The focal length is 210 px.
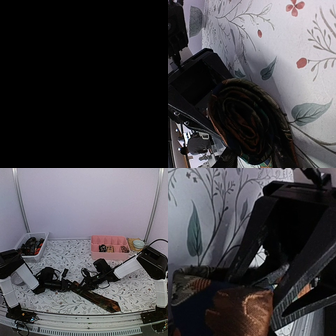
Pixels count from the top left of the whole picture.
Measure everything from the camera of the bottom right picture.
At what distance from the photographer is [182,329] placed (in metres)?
0.080

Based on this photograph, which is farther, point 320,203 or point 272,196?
point 272,196

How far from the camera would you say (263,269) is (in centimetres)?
16.5

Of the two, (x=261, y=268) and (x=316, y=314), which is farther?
(x=316, y=314)

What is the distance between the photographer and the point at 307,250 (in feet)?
0.364

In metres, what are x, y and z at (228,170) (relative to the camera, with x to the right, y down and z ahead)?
(-0.018, -0.067, 0.165)

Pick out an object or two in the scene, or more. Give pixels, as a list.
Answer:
- rolled tie (228, 323)

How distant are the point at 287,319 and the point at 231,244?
0.071m

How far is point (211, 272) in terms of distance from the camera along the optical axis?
12.7 centimetres

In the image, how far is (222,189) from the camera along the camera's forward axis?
15.3 cm

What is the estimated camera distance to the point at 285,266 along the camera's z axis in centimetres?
17.1

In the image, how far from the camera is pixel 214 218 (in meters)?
0.140

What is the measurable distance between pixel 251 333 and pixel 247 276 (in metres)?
0.076

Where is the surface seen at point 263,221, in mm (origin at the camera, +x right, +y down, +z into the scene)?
(8, -19, 137)

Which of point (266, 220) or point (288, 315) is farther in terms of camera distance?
point (266, 220)

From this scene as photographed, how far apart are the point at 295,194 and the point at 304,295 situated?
0.066m

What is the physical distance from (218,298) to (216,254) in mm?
61

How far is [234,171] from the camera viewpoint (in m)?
0.174
